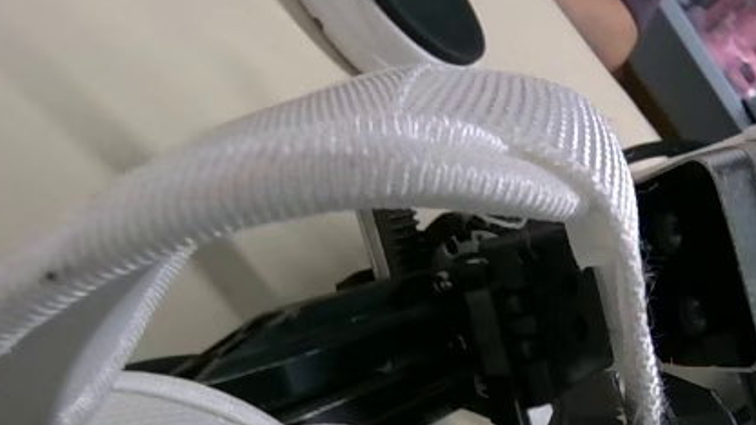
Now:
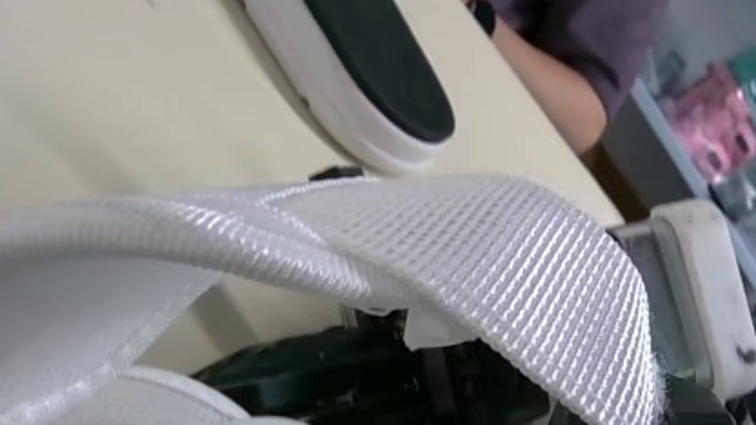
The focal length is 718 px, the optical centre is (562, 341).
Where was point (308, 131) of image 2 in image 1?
[322, 56]
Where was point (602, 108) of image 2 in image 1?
[632, 20]
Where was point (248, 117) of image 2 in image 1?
[256, 44]
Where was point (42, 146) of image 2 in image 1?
[22, 87]
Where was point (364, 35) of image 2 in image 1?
out of view
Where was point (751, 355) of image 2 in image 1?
out of view
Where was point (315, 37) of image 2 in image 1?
out of view
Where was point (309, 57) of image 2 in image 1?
out of view
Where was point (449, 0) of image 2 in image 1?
out of view
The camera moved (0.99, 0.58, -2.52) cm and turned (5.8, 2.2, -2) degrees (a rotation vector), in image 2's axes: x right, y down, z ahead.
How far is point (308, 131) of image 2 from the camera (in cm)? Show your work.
Same point in image 1: (322, 56)
Lens distortion: small
Without the rotation = (322, 56) rotated by (-5.8, -2.2, 2) degrees = (309, 126)
Shift in y = 126 - 131 = -5 px, too small to triangulate
Depth ≈ 29.1 cm
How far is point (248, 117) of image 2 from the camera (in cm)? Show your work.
Same point in image 1: (256, 44)
Lens distortion: small
Without the rotation = (256, 44) rotated by (-5.8, -2.2, 2) degrees = (244, 111)
Shift in y = 111 - 117 = -6 px, too small to triangulate
Depth ≈ 26.3 cm
